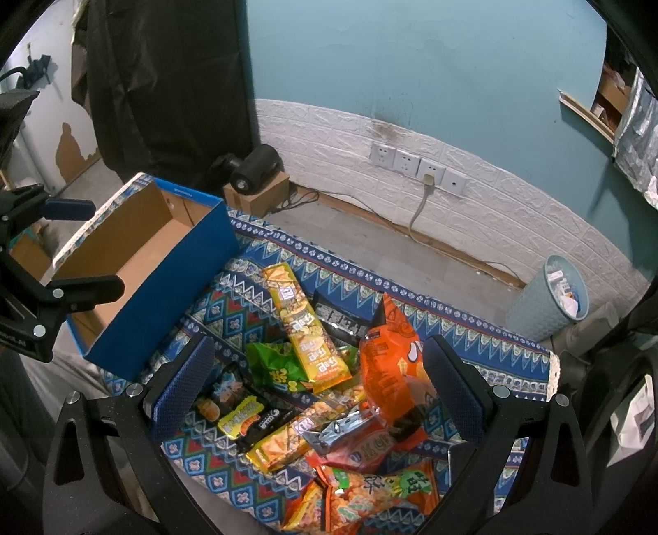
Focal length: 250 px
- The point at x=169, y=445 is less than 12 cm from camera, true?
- nope
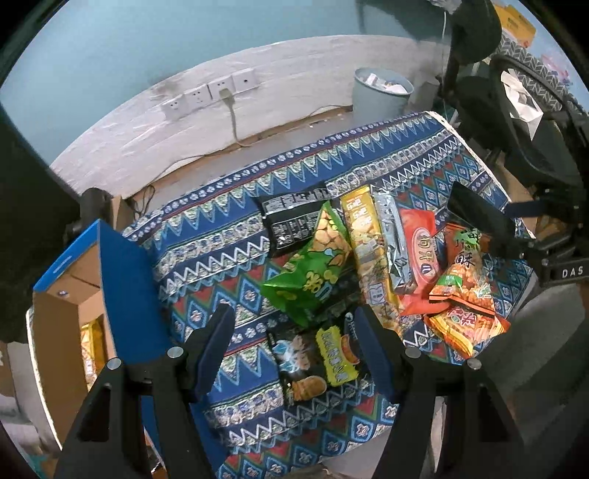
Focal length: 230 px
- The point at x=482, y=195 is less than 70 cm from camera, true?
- yep
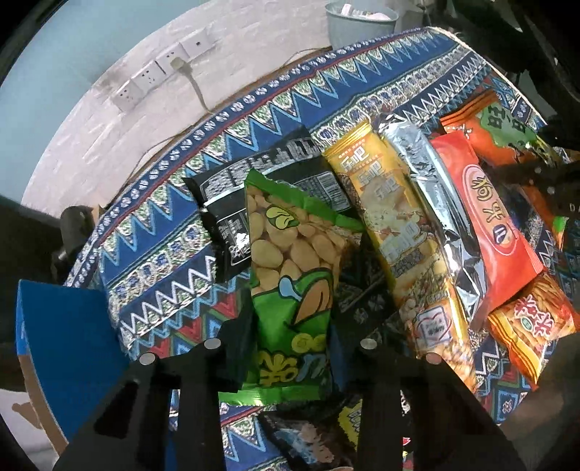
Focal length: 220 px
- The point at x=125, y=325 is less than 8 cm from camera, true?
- nope
